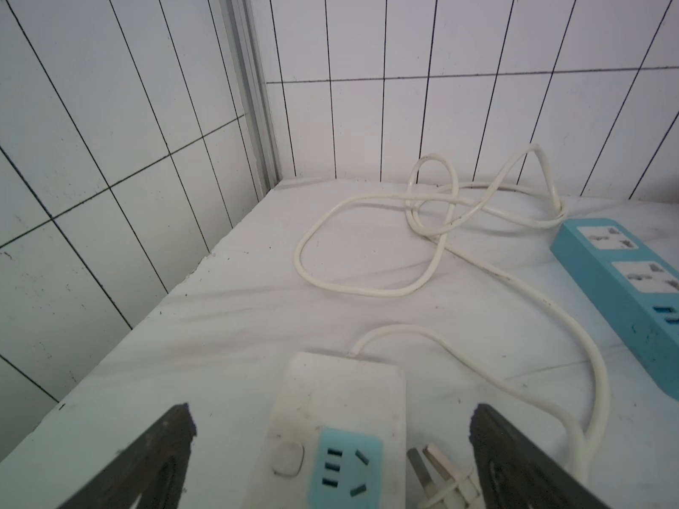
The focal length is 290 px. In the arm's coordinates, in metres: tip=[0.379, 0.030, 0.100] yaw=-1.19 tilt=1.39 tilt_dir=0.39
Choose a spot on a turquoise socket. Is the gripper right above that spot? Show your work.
Turquoise socket: at (640, 307)
Where the gripper would land: (334, 486)
Error right in the image: about 0.215 m
Error up in the image: about 0.090 m
Image right, in the arm's axes = (cos(yaw), sin(yaw)) = (cos(-1.19), sin(-1.19)) = (0.372, -0.928)
Image up, in the arm's axes = (-sin(yaw), cos(yaw)) = (0.928, 0.372)
Move = error right * image right + error up * image up = 0.215 * (0.372, -0.928) + 0.090 * (0.928, 0.372) = (0.163, -0.166) m
Target = tip + move = (0.379, 0.030) + (0.163, -0.166) = (0.542, -0.136) m
Length of the move = sqrt(0.163^2 + (-0.166)^2) = 0.233 m
Lined up (within 0.02 m)? 0.233 >= 0.02, so no
